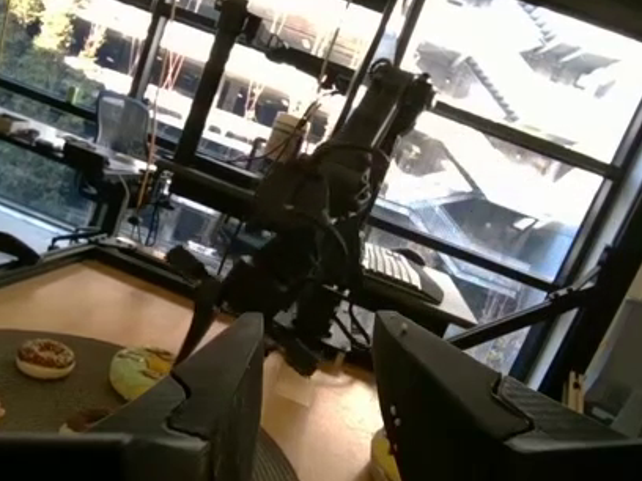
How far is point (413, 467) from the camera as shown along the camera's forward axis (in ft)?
0.298

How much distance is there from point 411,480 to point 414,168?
2594 mm

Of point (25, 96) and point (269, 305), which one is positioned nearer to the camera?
point (269, 305)

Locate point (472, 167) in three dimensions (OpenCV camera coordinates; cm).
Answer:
(74.2, -36.1, 259.8)

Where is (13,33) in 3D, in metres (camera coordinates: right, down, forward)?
(-1.618, -1.090, 2.532)

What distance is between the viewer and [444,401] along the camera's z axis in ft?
0.257

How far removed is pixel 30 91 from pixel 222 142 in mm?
1069

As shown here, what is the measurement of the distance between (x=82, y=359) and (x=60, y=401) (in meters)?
0.081

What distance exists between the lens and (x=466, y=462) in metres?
0.072

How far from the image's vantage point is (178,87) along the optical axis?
8.461 feet

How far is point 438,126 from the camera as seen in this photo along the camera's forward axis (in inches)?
101.57

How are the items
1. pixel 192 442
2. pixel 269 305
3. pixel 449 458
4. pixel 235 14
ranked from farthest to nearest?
pixel 235 14 → pixel 269 305 → pixel 449 458 → pixel 192 442

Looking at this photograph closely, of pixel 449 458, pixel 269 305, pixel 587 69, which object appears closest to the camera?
pixel 449 458

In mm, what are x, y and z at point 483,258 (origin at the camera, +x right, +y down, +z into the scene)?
(810, 92, 2643)

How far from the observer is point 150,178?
1.744 meters

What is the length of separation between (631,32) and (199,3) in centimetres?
189.1

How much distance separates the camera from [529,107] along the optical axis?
251.2 cm

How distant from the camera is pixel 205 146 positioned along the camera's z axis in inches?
44.58

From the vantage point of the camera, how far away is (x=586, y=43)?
2446mm

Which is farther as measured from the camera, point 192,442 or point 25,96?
point 25,96

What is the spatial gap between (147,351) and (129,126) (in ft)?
6.981

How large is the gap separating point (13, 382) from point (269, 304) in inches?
9.09
